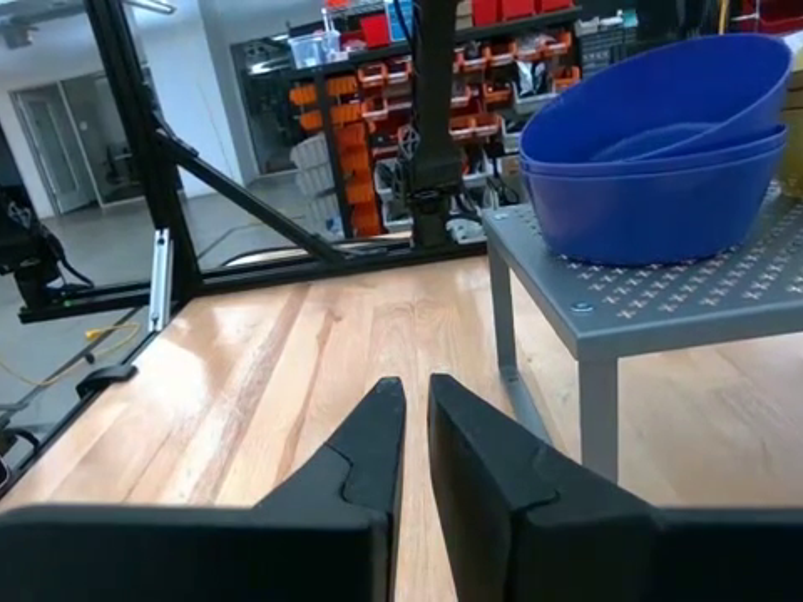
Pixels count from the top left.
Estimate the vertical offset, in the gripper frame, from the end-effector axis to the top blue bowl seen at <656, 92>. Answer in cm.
Up by 6.1 centimetres.
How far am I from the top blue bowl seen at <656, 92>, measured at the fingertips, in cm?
27.1 centimetres.
